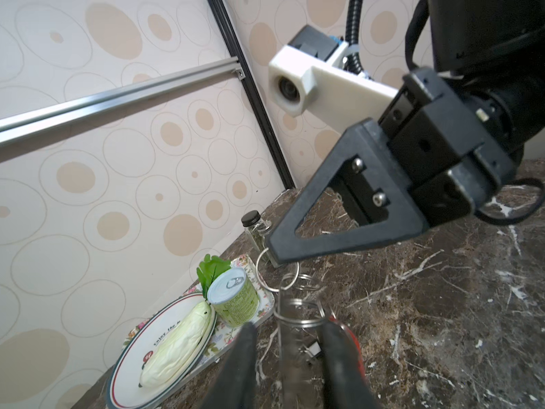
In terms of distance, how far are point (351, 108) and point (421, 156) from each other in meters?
0.060

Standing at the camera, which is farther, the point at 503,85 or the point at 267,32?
the point at 267,32

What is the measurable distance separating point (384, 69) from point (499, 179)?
580mm

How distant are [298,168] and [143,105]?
1.685ft

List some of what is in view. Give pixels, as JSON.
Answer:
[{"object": "red tag", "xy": [351, 336]}, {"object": "keyring", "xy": [299, 322]}, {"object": "white-labelled black tag", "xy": [314, 348]}]

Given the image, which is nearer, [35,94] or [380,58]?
[35,94]

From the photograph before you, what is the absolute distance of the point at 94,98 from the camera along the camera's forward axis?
0.477 meters

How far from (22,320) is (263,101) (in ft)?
2.508

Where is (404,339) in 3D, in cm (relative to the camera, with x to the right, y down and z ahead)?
(15.8, 15.2, 26.4)

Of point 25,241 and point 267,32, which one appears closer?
point 25,241

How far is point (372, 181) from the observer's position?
0.394ft

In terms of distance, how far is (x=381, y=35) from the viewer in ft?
1.699

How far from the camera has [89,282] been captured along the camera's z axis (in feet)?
1.614

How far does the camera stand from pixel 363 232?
0.382 feet

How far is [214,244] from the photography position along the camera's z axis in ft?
2.279

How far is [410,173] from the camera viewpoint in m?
0.117

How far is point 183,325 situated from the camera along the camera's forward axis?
0.384 meters

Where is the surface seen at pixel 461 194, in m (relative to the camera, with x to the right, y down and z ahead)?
(0.080, -0.004, 0.092)
